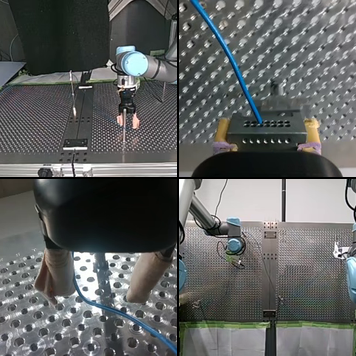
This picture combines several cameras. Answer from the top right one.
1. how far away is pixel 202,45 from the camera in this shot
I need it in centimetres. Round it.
Around 26 centimetres.
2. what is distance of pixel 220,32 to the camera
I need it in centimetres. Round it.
Its depth is about 25 centimetres.
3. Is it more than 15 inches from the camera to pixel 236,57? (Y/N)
N.
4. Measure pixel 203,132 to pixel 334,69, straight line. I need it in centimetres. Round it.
Somewhere around 20 centimetres.
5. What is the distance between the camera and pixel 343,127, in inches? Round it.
Its depth is about 13 inches.
